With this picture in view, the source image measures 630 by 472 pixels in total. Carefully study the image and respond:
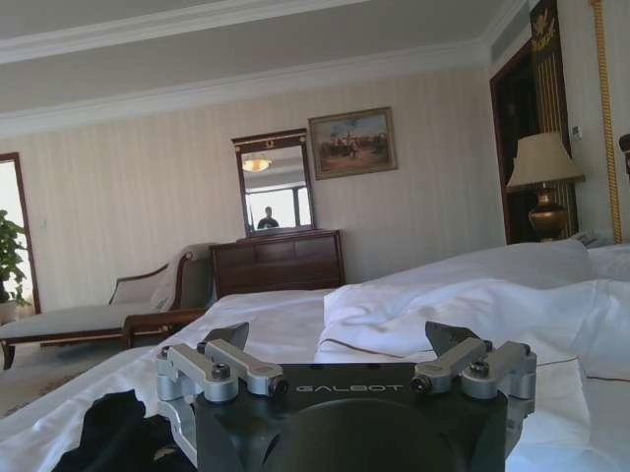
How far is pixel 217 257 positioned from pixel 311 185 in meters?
1.135

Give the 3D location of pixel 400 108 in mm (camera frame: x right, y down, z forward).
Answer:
(803, -1265, 3685)

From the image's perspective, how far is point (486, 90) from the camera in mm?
3609

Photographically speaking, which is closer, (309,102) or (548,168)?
(548,168)

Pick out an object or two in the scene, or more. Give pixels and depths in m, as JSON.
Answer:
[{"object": "shirt", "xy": [109, 433], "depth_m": 0.528}]

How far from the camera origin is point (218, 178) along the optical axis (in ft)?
12.669

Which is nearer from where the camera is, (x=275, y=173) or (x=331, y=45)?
(x=331, y=45)

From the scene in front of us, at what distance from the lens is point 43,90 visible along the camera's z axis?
350.8 cm

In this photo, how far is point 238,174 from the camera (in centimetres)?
378.6

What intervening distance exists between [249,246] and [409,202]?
61.89 inches

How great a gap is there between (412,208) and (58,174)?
3.620 m

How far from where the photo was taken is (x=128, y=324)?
194.6 cm

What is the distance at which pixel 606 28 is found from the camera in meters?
2.029

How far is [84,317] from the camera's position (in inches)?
133.23

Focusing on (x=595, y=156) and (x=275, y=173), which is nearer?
(x=595, y=156)

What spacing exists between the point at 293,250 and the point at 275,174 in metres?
0.864

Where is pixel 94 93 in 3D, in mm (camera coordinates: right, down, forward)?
(-2137, -1424, 3715)

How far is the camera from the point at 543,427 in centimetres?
29.4
